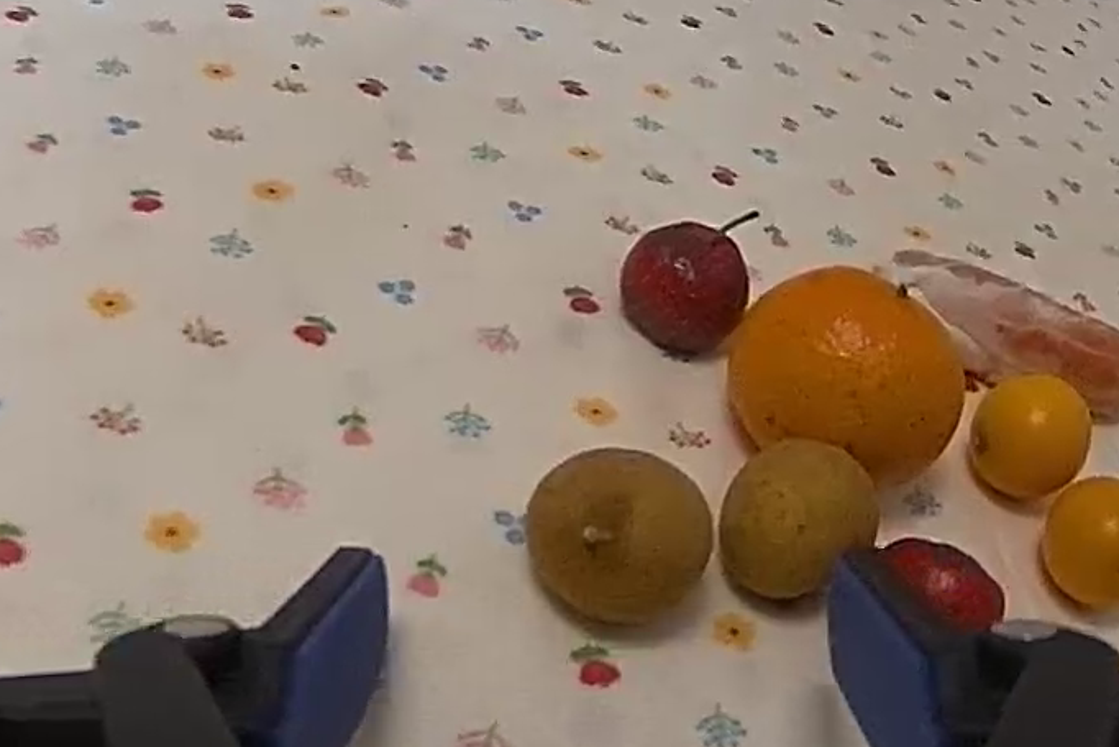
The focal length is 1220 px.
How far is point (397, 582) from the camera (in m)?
0.18
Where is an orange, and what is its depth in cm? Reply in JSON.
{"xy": [842, 362], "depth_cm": 20.5}
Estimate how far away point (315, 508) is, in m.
0.18
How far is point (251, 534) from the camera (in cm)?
17.4
